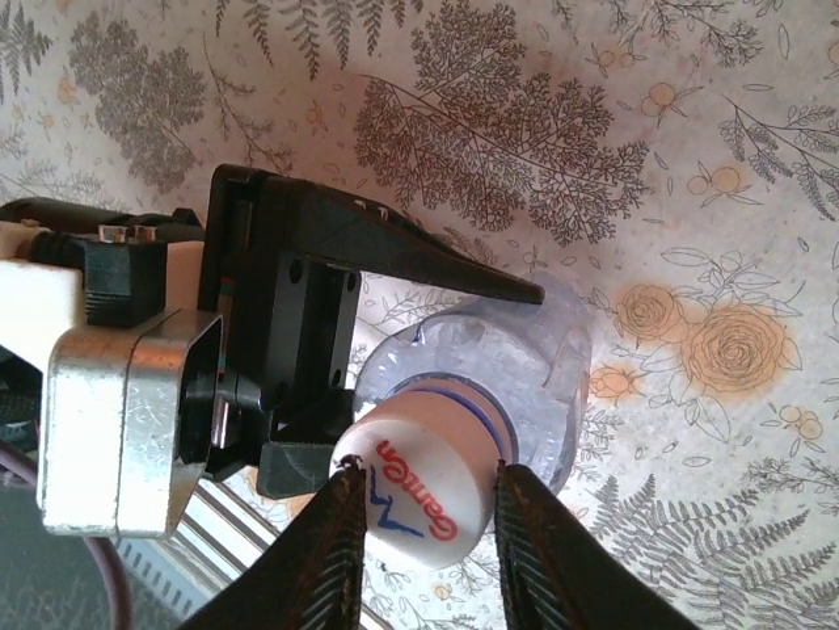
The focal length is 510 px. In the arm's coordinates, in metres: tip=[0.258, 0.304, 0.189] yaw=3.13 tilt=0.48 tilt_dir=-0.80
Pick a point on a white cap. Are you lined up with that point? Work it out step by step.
White cap: at (429, 446)
Where the gripper would land: (432, 490)
Offset right in the image: about 0.000 m
Offset up in the image: about 0.010 m
Image right, in the arm's axes = (cos(yaw), sin(yaw)) = (cos(3.13), sin(3.13)) = (-1.000, 0.012)
Image up, in the arm's axes = (-sin(yaw), cos(yaw)) = (-0.012, -1.000)
Move = offset right * image right + offset up * image up = 0.000 * (-1.000, 0.012) + 0.010 * (-0.012, -1.000) = (0.000, -0.010) m
Goal = tip + move = (0.258, 0.304) + (0.000, -0.010) = (0.258, 0.294) m
Distance to move = sqrt(0.000^2 + (-0.010)^2) = 0.010 m
Lined up (within 0.02 m)? 0.010 < 0.02, so yes
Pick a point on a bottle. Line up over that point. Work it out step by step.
Bottle: at (479, 386)
Where the gripper would land: (432, 490)
Offset right in the image: about 0.002 m
Offset up in the image: about 0.014 m
Image right, in the arm's axes = (cos(yaw), sin(yaw)) = (cos(3.13), sin(3.13)) = (-1.000, 0.012)
Image up, in the arm's axes = (-sin(yaw), cos(yaw)) = (-0.012, -1.000)
Move = offset right * image right + offset up * image up = 0.002 * (-1.000, 0.012) + 0.014 * (-0.012, -1.000) = (-0.002, -0.014) m
Goal = tip + move = (0.258, 0.304) + (-0.002, -0.014) = (0.256, 0.290) m
Distance to move = sqrt((-0.002)^2 + (-0.014)^2) = 0.014 m
Lined up to begin with (within 0.02 m)? 0.014 < 0.02, so yes
